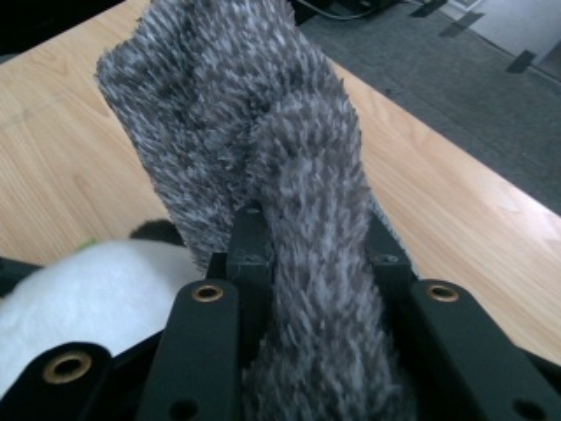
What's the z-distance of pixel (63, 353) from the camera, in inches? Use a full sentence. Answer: Pixel (63, 353) appears at a camera distance of 2.3 in.
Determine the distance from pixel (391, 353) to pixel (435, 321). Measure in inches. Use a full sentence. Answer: The distance of pixel (391, 353) from pixel (435, 321) is about 0.5 in.
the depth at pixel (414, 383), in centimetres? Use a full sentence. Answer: Relative to the camera, pixel (414, 383) sits at a depth of 6.8 cm.
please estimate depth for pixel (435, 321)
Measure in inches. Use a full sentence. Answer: The range from the camera to pixel (435, 321) is 2.6 in.
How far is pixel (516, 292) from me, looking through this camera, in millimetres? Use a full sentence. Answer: Pixel (516, 292) is at a depth of 267 mm.
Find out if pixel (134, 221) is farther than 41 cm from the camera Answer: nope
